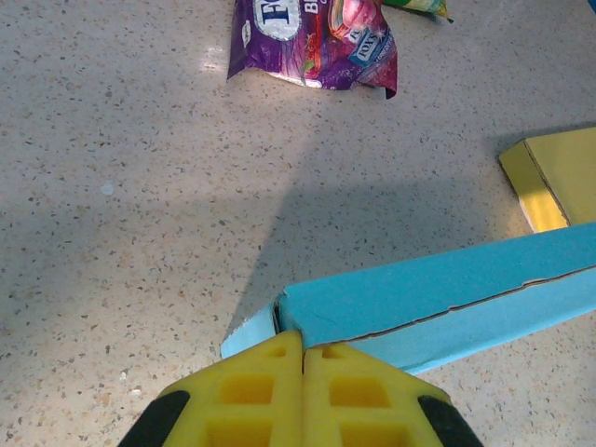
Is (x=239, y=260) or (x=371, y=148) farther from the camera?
(x=371, y=148)

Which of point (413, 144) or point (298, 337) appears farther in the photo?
point (413, 144)

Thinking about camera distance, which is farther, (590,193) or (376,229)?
(590,193)

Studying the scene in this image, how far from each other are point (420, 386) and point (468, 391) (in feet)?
0.749

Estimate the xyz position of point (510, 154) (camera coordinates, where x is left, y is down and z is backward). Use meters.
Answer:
(-0.195, -0.063, -0.329)

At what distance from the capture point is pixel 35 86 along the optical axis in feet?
0.758

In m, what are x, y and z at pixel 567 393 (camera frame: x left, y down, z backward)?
(-0.208, 0.132, -0.278)

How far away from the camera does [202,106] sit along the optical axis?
26.5cm

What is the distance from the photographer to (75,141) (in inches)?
8.93

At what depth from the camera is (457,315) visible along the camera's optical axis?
0.117m

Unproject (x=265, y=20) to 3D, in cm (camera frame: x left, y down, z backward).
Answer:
(2.3, -14.7, -26.1)

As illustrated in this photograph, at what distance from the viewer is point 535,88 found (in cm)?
41.0

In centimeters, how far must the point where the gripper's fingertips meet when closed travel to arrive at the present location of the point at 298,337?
1.0

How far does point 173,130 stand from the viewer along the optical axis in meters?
0.251

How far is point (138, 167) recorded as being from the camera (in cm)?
23.4

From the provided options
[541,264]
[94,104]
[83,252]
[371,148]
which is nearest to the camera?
[541,264]

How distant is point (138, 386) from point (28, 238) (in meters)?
0.102

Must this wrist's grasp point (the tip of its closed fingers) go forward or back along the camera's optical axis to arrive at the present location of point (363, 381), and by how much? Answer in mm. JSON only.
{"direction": "back", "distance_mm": 23}

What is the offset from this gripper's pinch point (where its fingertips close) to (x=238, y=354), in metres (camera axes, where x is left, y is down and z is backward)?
(0.014, -0.006, 0.015)

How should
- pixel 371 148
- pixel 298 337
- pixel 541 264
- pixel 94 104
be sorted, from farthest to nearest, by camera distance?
pixel 371 148, pixel 94 104, pixel 541 264, pixel 298 337

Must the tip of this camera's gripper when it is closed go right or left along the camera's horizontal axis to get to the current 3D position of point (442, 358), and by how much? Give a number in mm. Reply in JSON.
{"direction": "right", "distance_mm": 44}

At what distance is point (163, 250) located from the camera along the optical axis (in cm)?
22.1

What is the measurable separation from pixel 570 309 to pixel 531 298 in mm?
21

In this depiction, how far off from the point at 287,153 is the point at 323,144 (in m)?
0.033

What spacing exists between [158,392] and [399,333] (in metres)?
0.149

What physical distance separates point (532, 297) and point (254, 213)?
0.550 ft

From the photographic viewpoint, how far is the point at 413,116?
33.1cm
